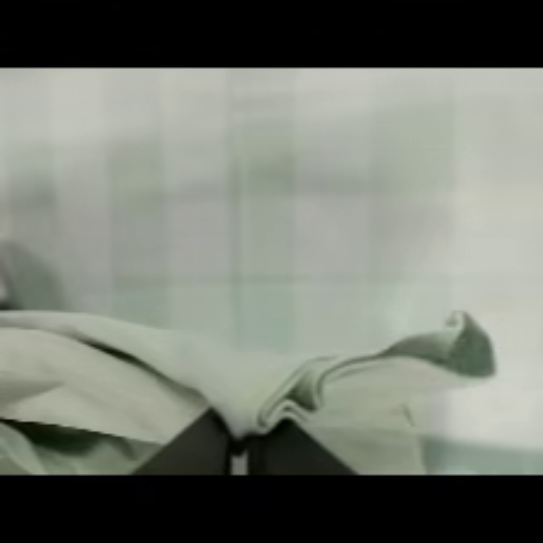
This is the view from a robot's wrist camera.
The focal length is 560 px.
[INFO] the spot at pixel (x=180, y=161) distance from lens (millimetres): 330
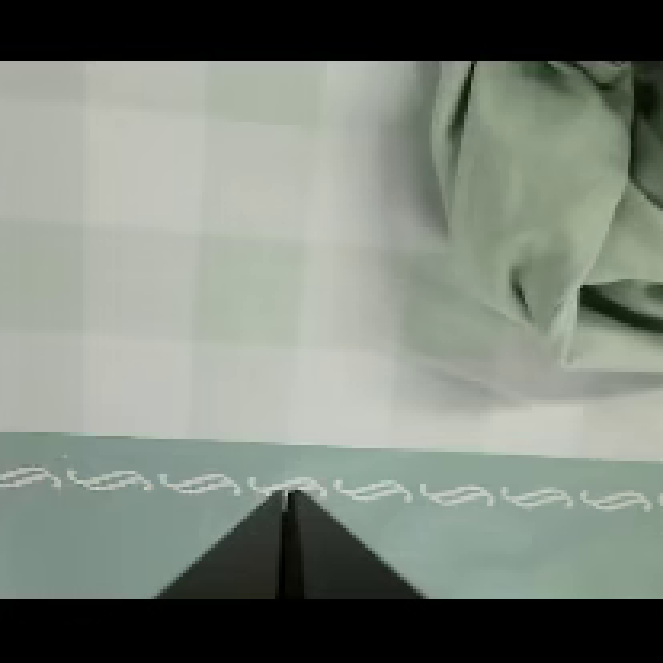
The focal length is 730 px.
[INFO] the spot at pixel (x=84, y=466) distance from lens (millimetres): 293
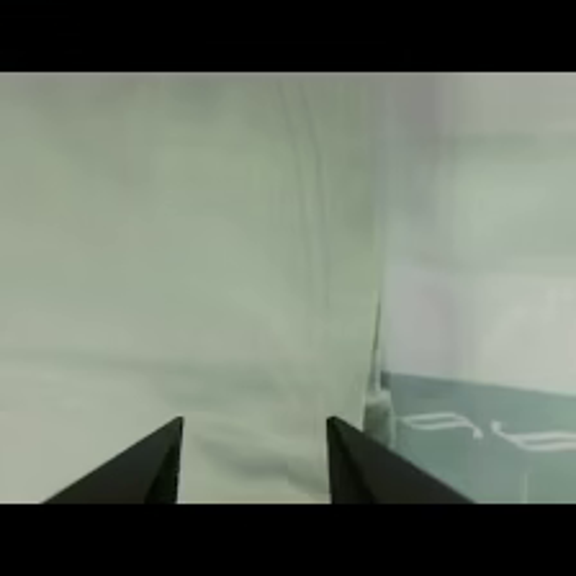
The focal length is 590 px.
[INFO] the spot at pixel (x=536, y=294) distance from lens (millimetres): 179
